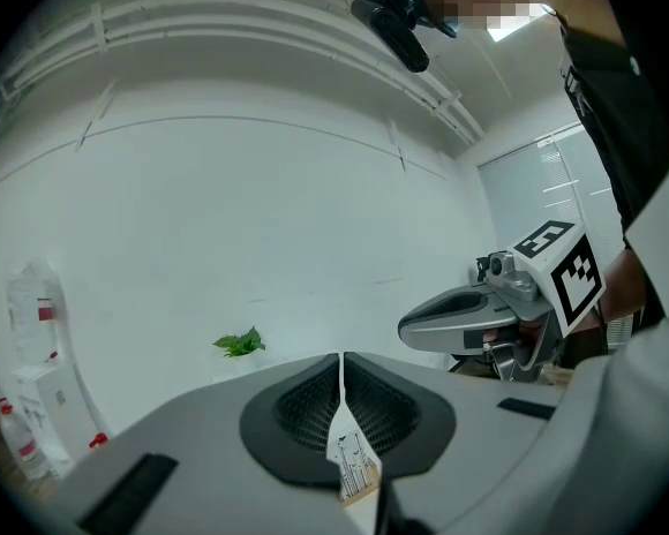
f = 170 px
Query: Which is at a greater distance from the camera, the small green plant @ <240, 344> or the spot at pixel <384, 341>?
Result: spot at pixel <384, 341>
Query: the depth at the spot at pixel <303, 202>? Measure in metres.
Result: 0.88
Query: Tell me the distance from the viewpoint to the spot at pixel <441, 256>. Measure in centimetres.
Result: 132
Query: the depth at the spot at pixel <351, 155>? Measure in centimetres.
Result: 105
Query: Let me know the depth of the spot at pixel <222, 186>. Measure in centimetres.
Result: 72
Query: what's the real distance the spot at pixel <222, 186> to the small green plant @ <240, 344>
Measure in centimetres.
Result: 73
